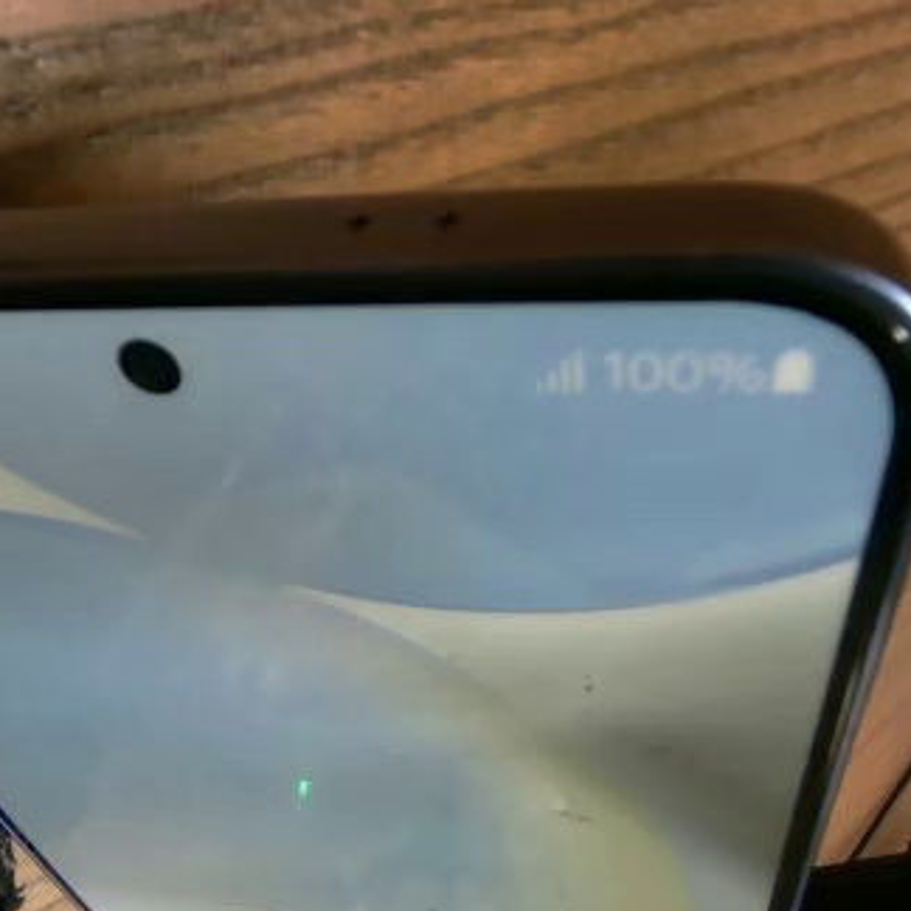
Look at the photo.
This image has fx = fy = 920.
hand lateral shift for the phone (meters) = left 0.006
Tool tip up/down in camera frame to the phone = up
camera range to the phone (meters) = 0.055
